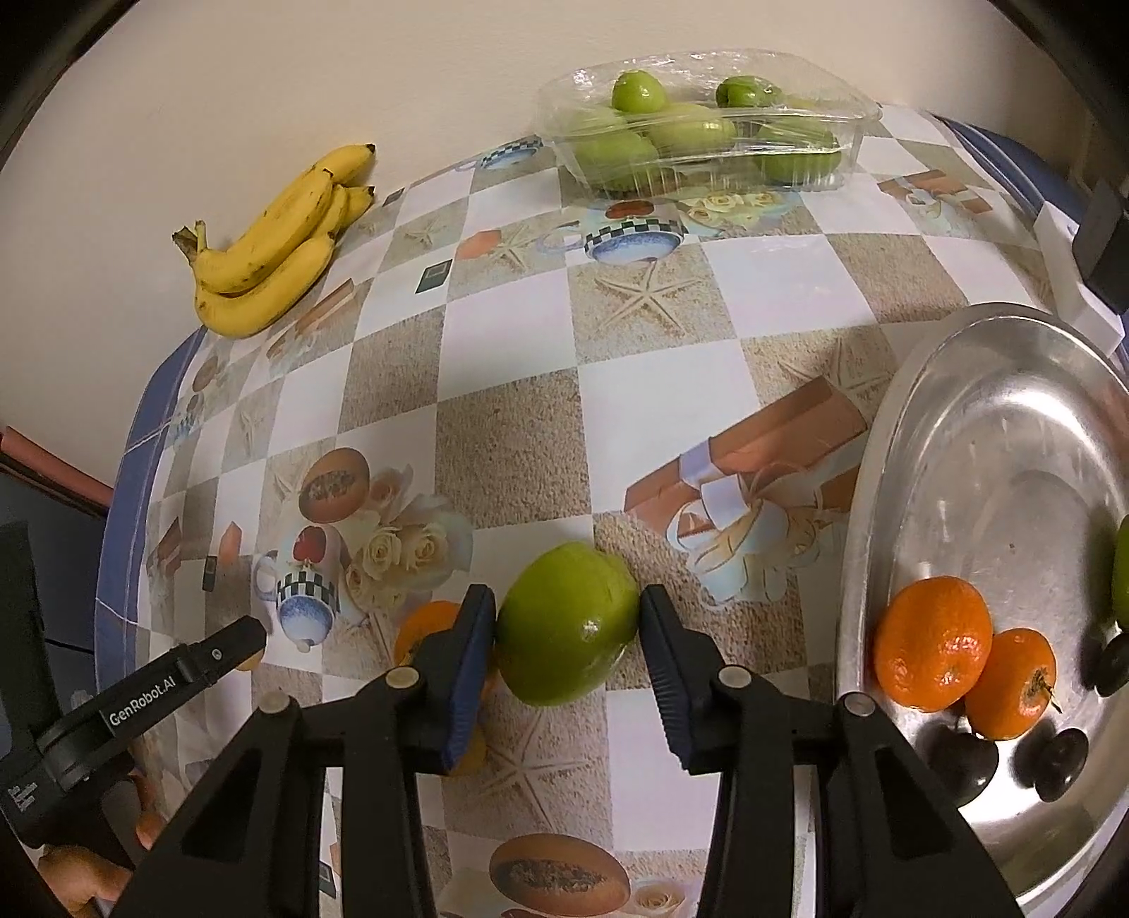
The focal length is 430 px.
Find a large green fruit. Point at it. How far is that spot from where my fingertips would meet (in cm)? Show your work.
Where the fingertips would meet: pixel (566, 604), depth ≈ 12.9 cm
Large green fruit: pixel (570, 613), depth ≈ 10.8 cm
Forward = object depth - fingertip depth = 10.8 - 12.9 = -2.1 cm
Right of the fingertips ≈ 0.1 cm
Down from the fingertips ≈ -0.4 cm
Straight-line distance = √(forward² + right² + down²) = √((-2.1)² + 0.1² + (-0.4)²) = 2.1 cm
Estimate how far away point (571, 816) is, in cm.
11.8
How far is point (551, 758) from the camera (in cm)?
12.8
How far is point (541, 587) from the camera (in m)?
0.112
